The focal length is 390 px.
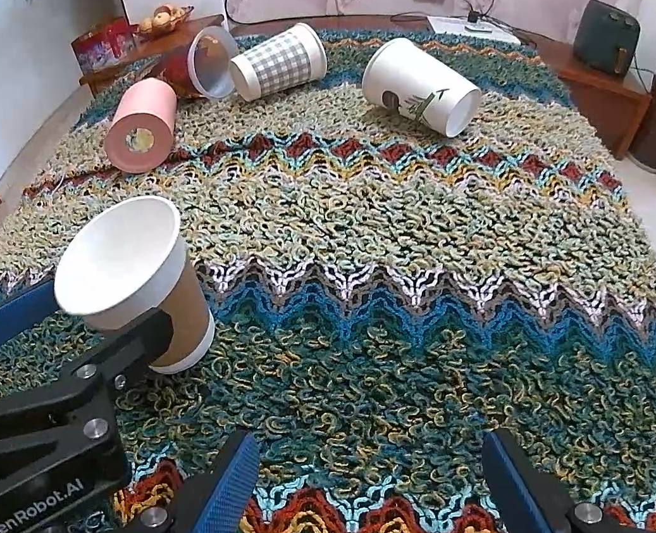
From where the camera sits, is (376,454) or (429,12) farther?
(429,12)

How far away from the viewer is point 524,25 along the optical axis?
4.355 feet

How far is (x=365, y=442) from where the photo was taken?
0.18 metres

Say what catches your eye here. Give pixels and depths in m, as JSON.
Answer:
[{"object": "colourful knitted cloth", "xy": [430, 279], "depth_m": 0.237}]

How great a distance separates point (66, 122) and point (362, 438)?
269.9 cm

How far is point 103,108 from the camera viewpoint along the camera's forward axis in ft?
1.54

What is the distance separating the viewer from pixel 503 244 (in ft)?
0.81

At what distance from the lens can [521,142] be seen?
1.051 ft

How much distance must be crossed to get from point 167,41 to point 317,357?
4.850 feet

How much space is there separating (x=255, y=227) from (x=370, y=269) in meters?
0.09

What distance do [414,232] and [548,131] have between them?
21.3 cm

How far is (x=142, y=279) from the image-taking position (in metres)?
0.15

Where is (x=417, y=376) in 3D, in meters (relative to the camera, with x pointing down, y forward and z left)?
(0.058, 0.197, -0.047)

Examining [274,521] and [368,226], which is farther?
[368,226]

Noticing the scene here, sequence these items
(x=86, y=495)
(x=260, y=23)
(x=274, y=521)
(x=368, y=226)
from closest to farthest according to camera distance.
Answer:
(x=86, y=495) < (x=274, y=521) < (x=368, y=226) < (x=260, y=23)

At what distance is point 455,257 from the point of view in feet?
0.80

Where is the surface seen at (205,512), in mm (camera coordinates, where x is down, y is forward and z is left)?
(53, 71, 29)

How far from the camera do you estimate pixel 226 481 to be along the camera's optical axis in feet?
0.28
